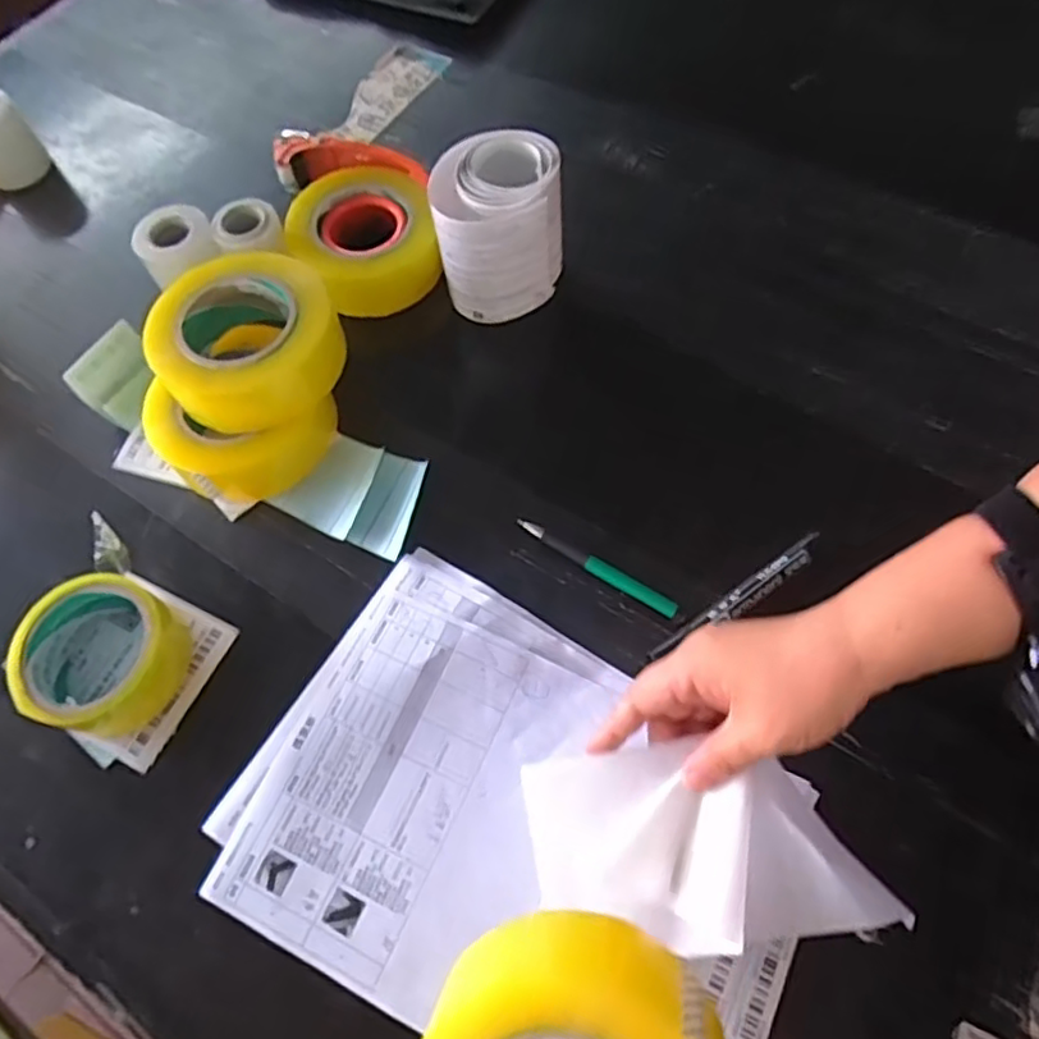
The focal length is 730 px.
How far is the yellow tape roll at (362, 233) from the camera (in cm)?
62.3
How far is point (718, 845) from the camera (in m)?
0.367
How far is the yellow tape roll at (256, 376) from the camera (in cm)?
53.2
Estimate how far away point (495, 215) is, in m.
0.533
